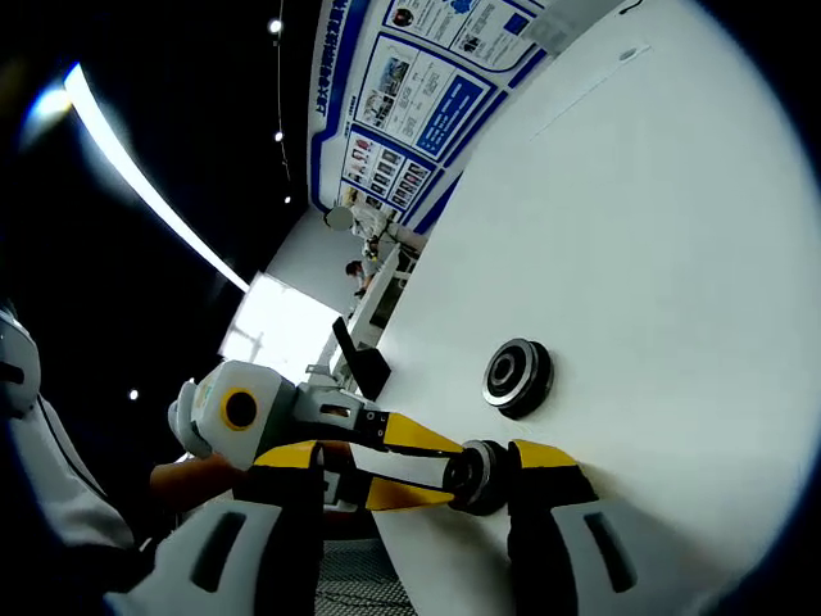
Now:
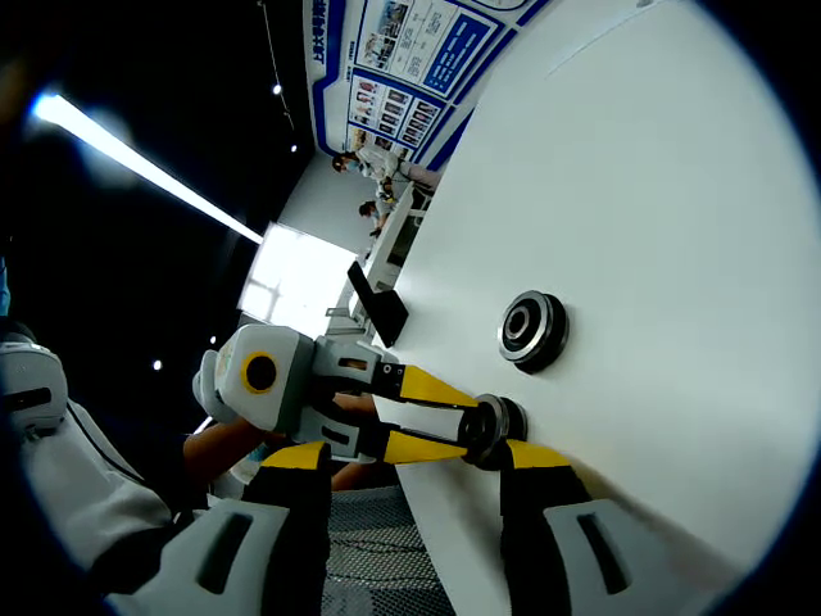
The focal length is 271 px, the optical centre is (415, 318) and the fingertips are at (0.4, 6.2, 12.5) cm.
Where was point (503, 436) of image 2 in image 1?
[490, 480]
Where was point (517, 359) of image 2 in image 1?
[502, 405]
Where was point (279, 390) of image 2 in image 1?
[257, 430]
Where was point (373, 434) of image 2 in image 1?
[355, 481]
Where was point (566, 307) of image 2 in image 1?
[550, 353]
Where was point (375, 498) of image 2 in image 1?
[350, 549]
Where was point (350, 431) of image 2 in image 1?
[331, 478]
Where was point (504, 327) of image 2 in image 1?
[490, 375]
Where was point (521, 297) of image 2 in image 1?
[506, 344]
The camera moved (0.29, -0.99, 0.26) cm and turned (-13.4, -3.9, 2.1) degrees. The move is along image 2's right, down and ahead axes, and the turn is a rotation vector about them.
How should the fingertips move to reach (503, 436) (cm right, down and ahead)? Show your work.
In image 1: (490, 480)
Lens distortion: too large to triangulate
Estimated depth ≈ 12.1 cm
Right of the camera ≈ 4.4 cm
Down from the camera ≈ 5.9 cm
From the fingertips = (right, down, depth) − fingertips = (4.4, 5.9, 12.1) − (0.4, 6.2, 12.5) = (4.0, -0.3, -0.4) cm
Would closing now pinch that exact spot? maybe
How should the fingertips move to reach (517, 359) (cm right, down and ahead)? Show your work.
In image 1: (502, 405)
Lens distortion: too large to triangulate
Estimated depth ≈ 13.5 cm
Right of the camera ≈ 5.4 cm
Down from the camera ≈ 2.2 cm
From the fingertips = (right, down, depth) − fingertips = (5.4, 2.2, 13.5) − (0.4, 6.2, 12.5) = (5.0, -4.0, 1.0) cm
Would closing now pinch that exact spot? no
